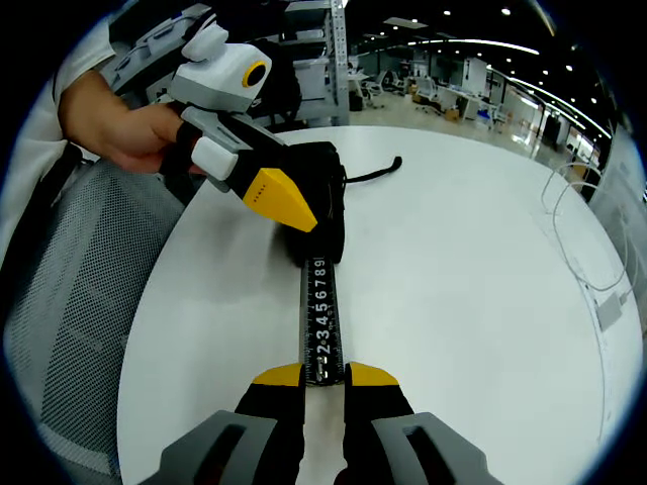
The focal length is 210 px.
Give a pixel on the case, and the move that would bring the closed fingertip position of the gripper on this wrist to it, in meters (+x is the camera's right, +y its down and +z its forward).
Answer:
(320, 192), offset (-0.008, -0.111, 0.030)

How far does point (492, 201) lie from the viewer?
0.769ft

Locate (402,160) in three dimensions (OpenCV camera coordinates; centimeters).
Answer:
(12.2, -15.7, 30.3)

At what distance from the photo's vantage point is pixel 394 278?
17.2 cm

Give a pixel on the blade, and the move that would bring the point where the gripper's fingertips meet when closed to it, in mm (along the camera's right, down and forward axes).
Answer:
(320, 323), offset (-7, -22, -1)

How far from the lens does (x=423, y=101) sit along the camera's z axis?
3.079m

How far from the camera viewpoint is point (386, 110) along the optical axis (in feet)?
9.275

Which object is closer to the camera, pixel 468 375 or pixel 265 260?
pixel 468 375

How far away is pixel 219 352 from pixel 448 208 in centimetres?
27.9

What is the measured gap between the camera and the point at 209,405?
111 millimetres

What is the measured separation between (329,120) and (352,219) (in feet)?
3.081

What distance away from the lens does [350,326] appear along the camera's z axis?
0.149 metres

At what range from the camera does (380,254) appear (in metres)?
0.189

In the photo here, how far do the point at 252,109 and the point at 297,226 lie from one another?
99.6 centimetres

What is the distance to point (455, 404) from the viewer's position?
103 millimetres

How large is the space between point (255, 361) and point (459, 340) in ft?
0.504

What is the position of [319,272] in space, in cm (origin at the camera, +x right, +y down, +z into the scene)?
(-0.5, 1.1, 15.8)

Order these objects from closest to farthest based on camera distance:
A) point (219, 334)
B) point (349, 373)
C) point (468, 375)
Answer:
point (349, 373) → point (468, 375) → point (219, 334)

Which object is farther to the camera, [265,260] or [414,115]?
[414,115]
